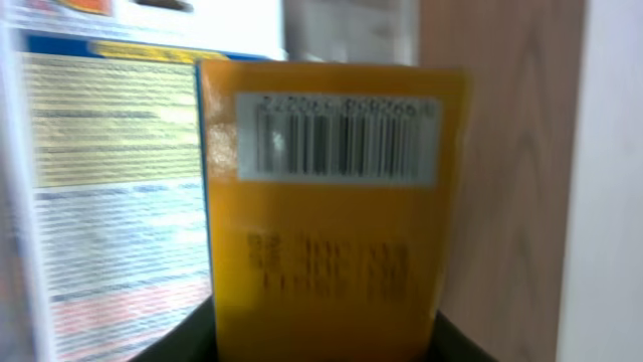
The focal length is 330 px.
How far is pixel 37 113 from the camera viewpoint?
128mm

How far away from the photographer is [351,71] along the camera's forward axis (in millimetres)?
51

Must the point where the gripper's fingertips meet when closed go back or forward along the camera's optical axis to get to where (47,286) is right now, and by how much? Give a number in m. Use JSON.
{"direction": "forward", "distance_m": 0.044}

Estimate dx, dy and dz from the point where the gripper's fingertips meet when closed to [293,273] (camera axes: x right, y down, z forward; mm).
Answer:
(-4, -18, -36)

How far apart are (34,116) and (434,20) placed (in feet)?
0.780

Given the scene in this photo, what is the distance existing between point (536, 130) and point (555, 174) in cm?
6.6

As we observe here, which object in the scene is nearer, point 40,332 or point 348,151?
point 348,151

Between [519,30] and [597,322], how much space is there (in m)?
0.341

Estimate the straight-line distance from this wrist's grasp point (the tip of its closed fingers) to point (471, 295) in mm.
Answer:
263

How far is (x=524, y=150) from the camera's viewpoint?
0.311 m

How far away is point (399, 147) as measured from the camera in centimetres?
5.3

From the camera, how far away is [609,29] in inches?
12.76

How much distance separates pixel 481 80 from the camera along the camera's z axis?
0.868 feet

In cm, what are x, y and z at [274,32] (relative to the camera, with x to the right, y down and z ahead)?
(-2.3, -7.7, 17.1)

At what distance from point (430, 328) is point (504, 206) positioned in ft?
0.956

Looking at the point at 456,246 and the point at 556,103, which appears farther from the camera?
the point at 556,103

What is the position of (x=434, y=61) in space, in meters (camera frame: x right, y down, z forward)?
(0.084, -0.086, 0.236)

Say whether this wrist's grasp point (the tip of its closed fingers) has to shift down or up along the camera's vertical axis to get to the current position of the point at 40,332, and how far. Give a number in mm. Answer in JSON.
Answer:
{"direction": "down", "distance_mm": 32}

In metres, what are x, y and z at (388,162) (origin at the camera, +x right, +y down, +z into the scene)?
(0.011, -0.003, 0.054)

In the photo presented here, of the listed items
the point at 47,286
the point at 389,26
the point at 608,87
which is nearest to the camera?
the point at 47,286

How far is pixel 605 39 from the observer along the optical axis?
0.328 meters

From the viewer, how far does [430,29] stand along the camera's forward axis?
230 millimetres

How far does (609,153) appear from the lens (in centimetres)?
33.9

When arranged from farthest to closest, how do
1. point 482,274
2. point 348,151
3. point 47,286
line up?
point 482,274, point 47,286, point 348,151

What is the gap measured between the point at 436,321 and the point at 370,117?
0.146ft

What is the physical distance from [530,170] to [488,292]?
0.127m

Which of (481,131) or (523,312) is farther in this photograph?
(523,312)
